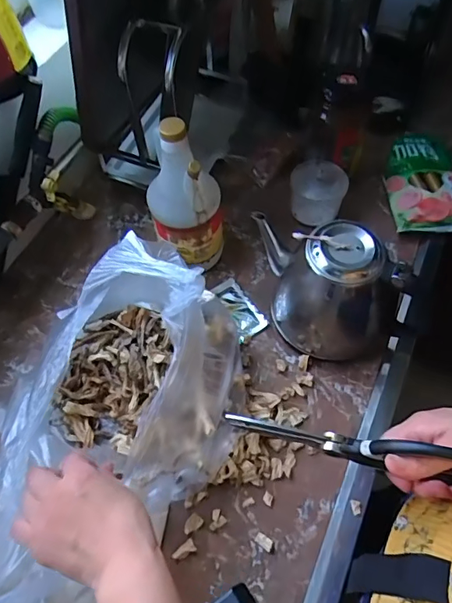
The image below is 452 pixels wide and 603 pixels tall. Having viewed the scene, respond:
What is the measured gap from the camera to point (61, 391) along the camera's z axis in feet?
1.722

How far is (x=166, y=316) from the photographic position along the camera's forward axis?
41.4cm

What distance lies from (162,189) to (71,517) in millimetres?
340

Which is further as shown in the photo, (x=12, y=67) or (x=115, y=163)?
(x=115, y=163)

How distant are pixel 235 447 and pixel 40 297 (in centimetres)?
34.0

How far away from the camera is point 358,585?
390 millimetres

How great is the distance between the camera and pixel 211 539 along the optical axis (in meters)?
0.466

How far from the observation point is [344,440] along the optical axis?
1.175ft

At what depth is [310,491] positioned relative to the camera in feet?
1.588

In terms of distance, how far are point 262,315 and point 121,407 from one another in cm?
21.3

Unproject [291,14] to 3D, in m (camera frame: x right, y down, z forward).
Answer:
(0.107, -0.465, 0.738)

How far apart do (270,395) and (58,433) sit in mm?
245

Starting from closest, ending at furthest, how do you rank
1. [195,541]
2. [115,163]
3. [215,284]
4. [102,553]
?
[102,553], [195,541], [215,284], [115,163]

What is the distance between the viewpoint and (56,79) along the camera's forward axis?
0.595 meters

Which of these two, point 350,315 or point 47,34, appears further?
point 47,34

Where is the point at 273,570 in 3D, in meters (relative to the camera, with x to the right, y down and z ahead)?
(0.049, 0.272, 0.449)

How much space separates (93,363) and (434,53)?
68.0 cm

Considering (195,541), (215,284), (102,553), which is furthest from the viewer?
(215,284)

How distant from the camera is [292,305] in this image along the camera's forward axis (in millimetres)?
535

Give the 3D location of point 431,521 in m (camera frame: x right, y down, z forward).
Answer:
(0.167, 0.179, 0.358)

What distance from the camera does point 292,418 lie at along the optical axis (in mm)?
521

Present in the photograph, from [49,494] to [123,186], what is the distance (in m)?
0.479

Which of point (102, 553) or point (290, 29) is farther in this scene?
point (290, 29)
